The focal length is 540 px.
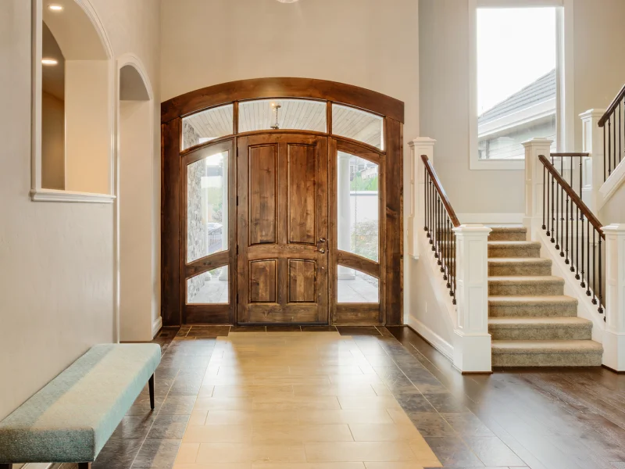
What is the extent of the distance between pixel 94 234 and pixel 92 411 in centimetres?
163

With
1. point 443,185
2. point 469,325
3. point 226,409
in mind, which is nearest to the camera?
point 226,409

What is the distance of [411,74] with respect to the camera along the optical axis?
22.1ft

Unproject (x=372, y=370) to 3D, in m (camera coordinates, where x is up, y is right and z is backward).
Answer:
(-1.20, 0.53, -4.76)

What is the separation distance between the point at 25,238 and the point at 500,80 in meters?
7.14

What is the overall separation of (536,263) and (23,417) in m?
5.09

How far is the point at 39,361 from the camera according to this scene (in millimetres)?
2785

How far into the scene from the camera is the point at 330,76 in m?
6.66

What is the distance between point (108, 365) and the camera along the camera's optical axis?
10.6 feet

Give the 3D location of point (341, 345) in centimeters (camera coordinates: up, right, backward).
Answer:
(-117, 31, -564)

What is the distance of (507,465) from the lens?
2.91 meters

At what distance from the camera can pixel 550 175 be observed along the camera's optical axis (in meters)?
6.40

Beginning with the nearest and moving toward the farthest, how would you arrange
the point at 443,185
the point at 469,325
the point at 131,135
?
the point at 469,325 < the point at 131,135 < the point at 443,185

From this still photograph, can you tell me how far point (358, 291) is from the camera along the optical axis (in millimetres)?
6738

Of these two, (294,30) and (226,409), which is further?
(294,30)

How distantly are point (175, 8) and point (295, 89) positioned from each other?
1.76 metres

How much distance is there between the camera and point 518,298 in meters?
5.41

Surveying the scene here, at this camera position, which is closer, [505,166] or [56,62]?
[56,62]

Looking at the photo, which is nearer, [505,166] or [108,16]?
[108,16]

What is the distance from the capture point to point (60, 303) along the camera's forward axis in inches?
122

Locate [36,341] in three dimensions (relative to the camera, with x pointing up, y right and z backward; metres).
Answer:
(-0.55, -1.41, -2.75)

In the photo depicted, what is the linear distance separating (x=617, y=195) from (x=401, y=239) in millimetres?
2493

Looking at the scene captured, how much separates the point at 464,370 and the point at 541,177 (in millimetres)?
2796
